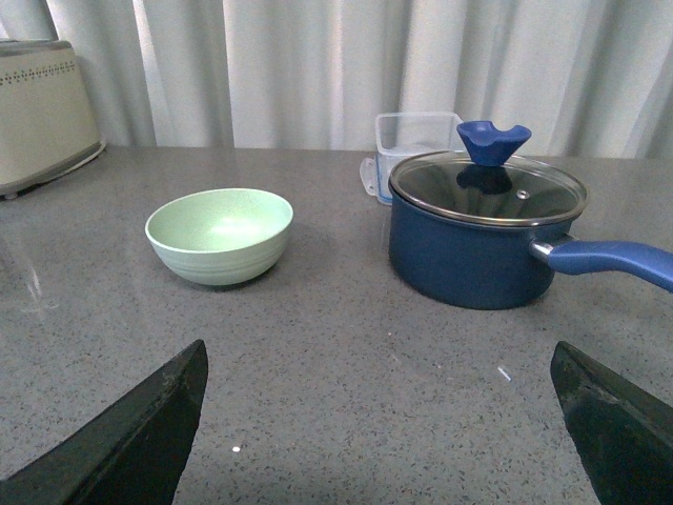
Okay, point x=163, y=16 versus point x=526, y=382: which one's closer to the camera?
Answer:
point x=526, y=382
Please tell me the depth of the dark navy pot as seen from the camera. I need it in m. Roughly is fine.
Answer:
0.32 metres
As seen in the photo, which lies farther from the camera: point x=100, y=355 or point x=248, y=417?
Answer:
point x=100, y=355
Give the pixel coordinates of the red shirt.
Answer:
not in frame
